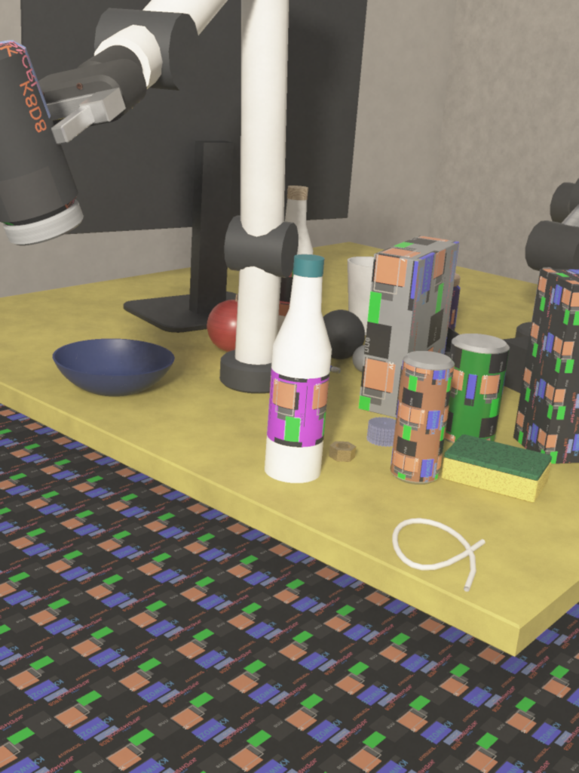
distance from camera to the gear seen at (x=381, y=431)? 1.09 m.
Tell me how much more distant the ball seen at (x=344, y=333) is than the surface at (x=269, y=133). 0.23 m.
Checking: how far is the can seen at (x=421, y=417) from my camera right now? 0.97 m.
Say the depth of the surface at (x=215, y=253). 1.52 m.
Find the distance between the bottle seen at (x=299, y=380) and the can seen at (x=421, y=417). 0.13 m.
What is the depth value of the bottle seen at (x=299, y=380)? 0.95 m.
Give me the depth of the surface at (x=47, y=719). 2.01 m.
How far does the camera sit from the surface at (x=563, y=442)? 1.07 m.
